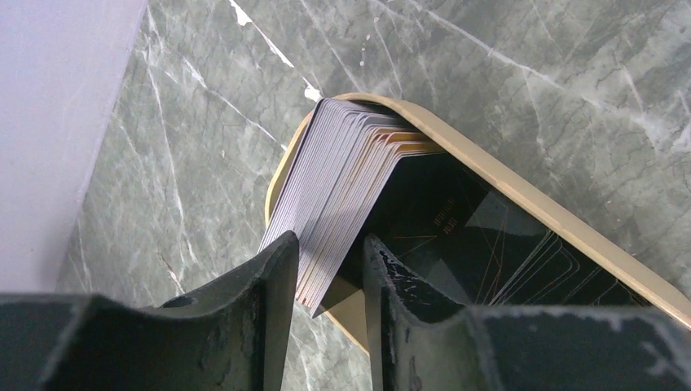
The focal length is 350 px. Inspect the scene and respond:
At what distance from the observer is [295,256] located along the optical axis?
0.132 metres

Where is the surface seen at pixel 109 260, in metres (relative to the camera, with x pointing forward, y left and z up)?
(0.381, 0.257, -0.068)

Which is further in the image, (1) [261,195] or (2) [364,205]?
(1) [261,195]

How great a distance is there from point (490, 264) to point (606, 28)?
0.104 meters

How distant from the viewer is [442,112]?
6.68 inches

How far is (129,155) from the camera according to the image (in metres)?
0.320

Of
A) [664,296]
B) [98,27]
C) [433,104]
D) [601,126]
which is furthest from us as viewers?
[98,27]

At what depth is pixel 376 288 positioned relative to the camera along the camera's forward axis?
3.66 inches

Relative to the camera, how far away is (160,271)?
1.083ft

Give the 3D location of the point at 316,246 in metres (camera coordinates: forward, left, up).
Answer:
(0.141, 0.011, -0.020)

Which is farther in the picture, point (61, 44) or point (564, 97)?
point (61, 44)

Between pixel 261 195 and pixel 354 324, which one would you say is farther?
pixel 261 195

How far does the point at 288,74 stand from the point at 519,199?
0.152 meters

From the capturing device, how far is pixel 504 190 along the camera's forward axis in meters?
0.120

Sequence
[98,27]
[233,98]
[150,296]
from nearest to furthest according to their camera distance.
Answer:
1. [233,98]
2. [98,27]
3. [150,296]

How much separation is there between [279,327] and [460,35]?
14.5cm

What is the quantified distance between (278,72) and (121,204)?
23.7 cm

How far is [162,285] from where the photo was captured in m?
0.334

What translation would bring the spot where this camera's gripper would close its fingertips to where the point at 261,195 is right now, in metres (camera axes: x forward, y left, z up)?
(0.094, 0.051, 0.019)

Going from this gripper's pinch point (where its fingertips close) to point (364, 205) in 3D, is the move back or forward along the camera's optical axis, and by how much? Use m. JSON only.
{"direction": "back", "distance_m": 0.022}

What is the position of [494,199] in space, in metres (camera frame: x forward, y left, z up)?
(0.155, -0.066, -0.001)

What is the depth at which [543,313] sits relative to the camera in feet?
0.111

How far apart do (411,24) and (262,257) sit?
13.2 centimetres

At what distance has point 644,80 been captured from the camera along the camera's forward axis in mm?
130

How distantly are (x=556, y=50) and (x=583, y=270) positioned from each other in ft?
0.294

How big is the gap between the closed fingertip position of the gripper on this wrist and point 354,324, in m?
0.052

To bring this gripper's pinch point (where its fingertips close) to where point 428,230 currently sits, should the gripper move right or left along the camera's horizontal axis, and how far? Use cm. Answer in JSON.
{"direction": "right", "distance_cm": 4.6}
